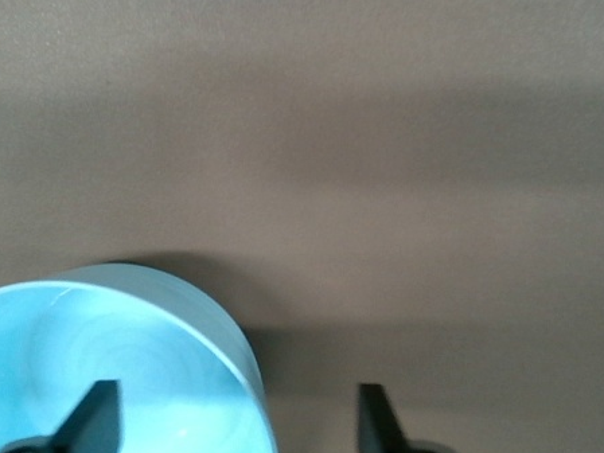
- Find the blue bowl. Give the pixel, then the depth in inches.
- <4, 375>, 7 in
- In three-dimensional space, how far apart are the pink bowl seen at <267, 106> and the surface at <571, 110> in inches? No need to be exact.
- Not in view.
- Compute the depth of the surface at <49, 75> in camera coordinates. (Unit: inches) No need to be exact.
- 6 in.
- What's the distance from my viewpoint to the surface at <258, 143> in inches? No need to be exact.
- 7 in.
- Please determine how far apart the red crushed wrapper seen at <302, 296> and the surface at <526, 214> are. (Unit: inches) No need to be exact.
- Not found.
